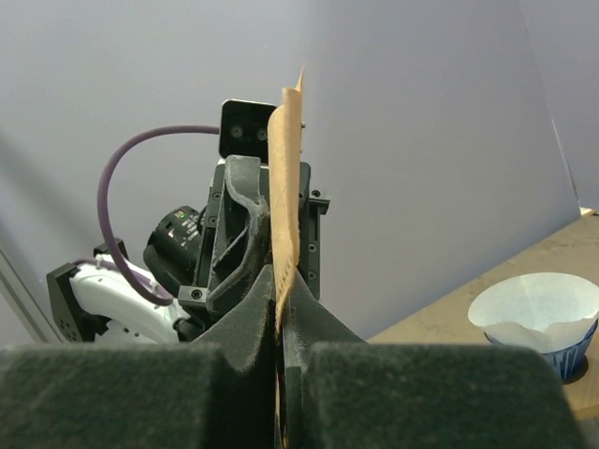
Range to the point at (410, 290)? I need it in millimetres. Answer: 818 millimetres or so.
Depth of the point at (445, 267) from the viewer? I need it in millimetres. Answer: 830 millimetres from the camera.
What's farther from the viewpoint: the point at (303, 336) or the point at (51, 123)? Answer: The point at (51, 123), by depth.
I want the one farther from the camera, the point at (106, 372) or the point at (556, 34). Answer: The point at (556, 34) is the farther one.
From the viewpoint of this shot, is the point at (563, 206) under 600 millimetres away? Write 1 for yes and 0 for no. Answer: 0
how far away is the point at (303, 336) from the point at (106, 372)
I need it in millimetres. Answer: Straight line: 54 millimetres.
